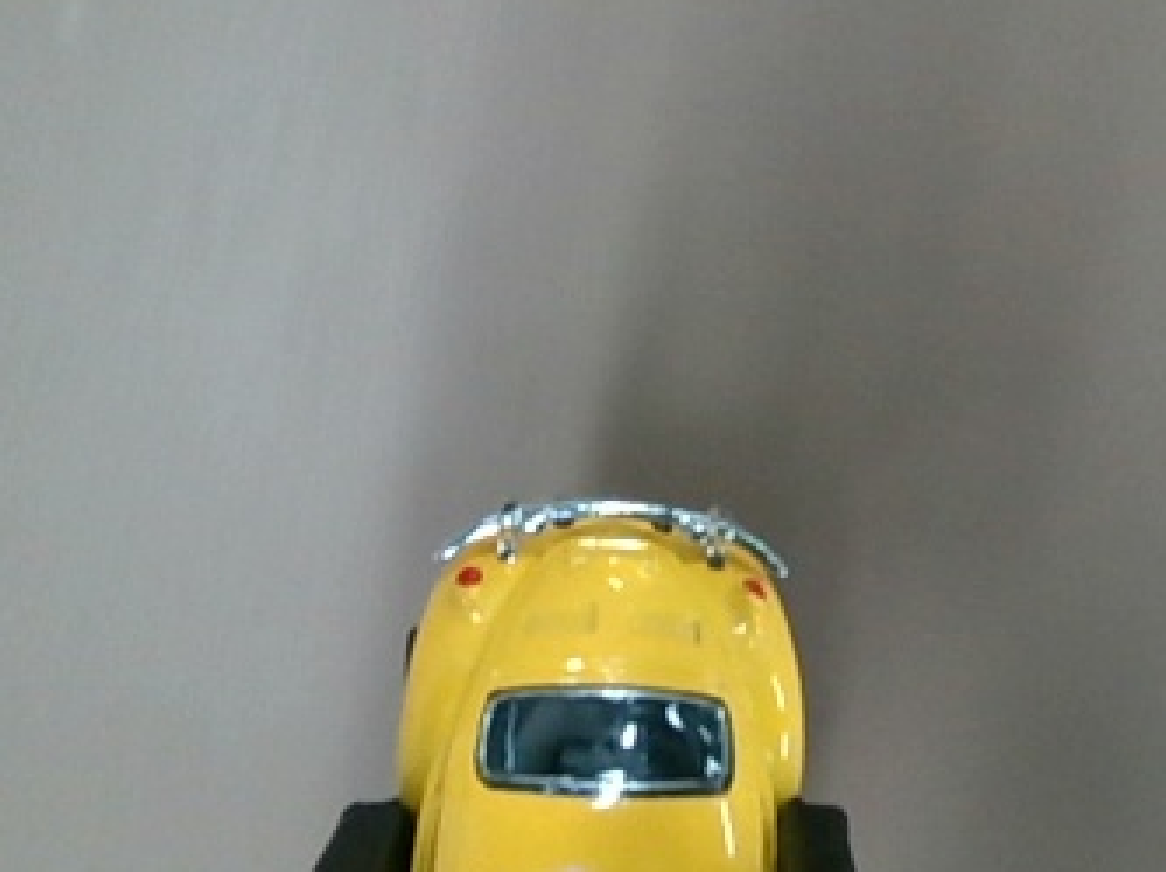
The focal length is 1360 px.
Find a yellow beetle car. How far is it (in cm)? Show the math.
Pixel: (607, 702)
Endpoints: (418, 844), (771, 855)
Size in the image = √((771 − 418)² + (855 − 844)²) = 353 px
Physical size ≈ 3.7 cm
Depth = focal length × physical size / size in the image = 1360 × 3.7 / 353 = 14.3 cm
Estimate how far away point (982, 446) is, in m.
0.296
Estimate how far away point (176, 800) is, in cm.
28.2
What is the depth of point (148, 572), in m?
0.278
